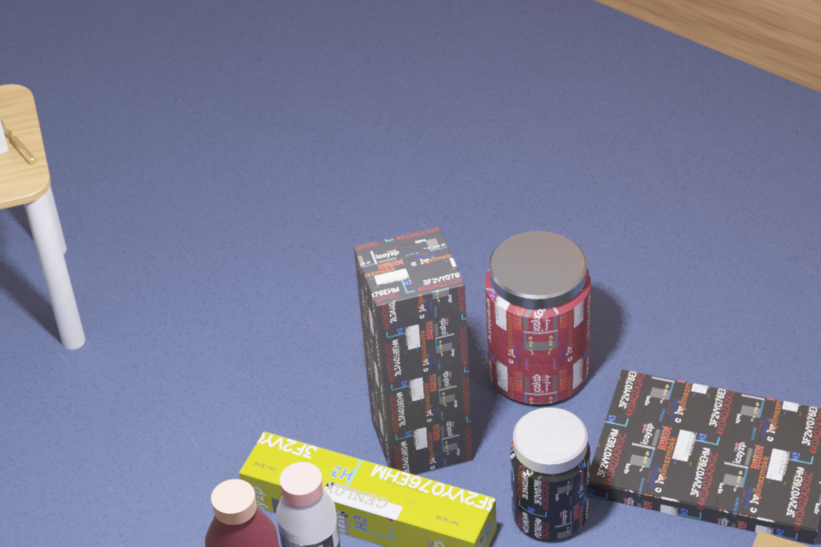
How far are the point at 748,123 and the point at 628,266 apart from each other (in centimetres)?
23.5

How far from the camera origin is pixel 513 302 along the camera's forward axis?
1.417m

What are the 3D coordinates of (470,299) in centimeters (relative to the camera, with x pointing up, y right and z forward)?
(-2.3, 5.4, 158.8)

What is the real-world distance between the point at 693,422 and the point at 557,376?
11.6cm

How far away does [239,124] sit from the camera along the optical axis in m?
1.781

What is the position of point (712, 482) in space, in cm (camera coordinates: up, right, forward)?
(-16.4, 23.7, 140.3)

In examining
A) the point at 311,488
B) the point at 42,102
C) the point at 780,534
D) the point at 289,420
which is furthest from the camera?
the point at 42,102

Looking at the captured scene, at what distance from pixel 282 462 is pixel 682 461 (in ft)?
1.038

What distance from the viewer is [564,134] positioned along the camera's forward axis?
5.719 ft

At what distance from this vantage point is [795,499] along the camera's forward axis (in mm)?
1387

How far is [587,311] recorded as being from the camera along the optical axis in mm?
1446

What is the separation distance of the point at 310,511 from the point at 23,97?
47.5cm

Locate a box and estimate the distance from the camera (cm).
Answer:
(376, 497), 138.2 cm

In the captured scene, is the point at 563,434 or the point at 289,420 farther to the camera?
the point at 289,420

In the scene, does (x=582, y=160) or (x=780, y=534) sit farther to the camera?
(x=582, y=160)

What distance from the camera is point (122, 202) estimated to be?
67.19 inches

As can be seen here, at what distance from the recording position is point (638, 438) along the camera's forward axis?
4.722 feet

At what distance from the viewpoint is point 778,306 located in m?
1.561
